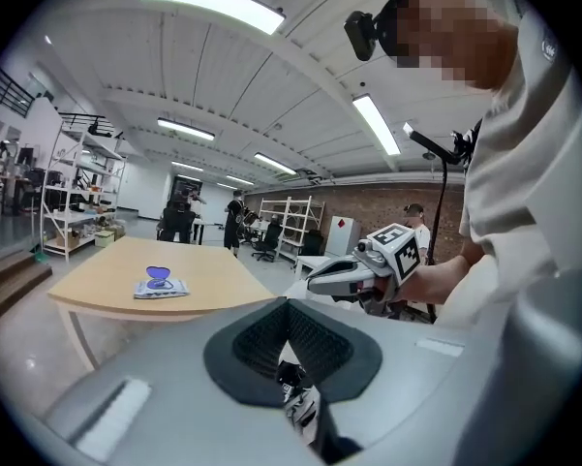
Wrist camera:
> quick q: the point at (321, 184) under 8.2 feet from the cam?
No
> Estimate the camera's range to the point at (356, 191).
12.2 feet
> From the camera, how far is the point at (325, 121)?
6.8 feet
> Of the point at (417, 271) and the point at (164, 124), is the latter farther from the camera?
Yes
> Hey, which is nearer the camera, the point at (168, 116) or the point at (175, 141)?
The point at (168, 116)
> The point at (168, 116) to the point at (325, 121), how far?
11.0 feet
